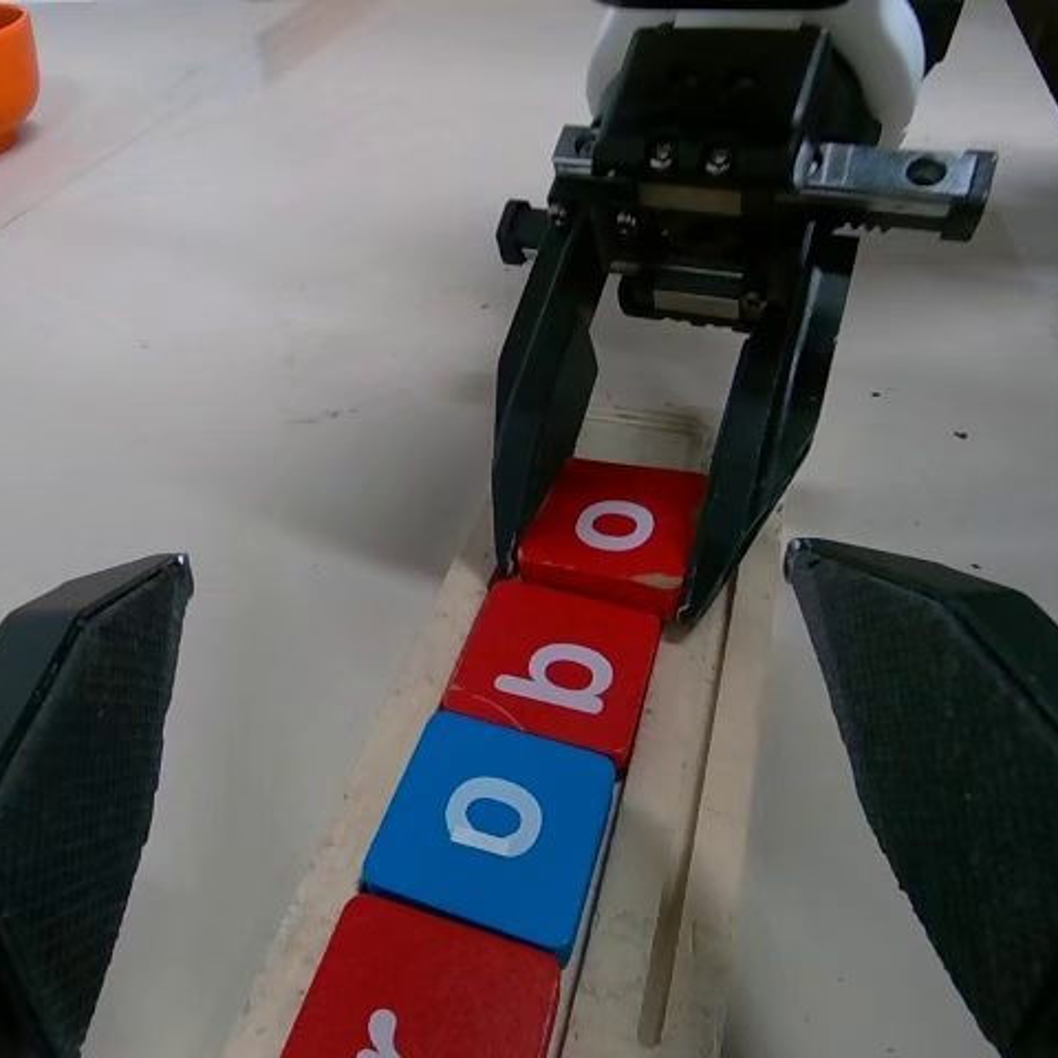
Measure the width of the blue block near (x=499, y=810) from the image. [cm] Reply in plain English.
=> Somewhere near 3 cm.
